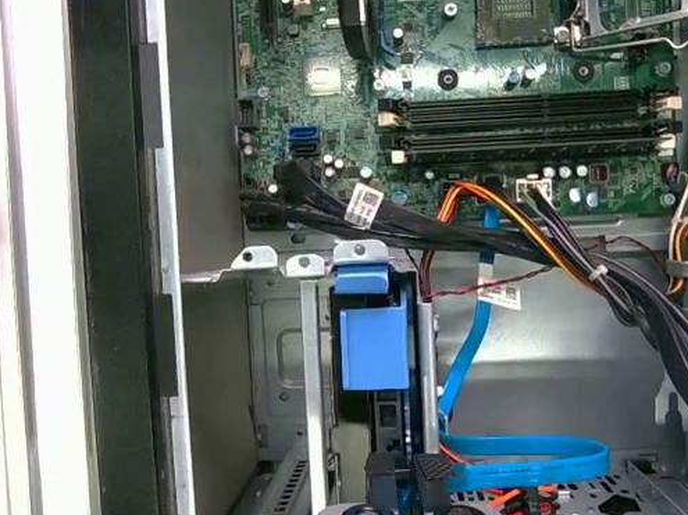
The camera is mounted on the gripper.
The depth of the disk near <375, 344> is 177 mm.
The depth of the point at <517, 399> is 329 mm.
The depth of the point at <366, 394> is 182 mm.
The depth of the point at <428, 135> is 309 mm.
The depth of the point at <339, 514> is 118 mm.
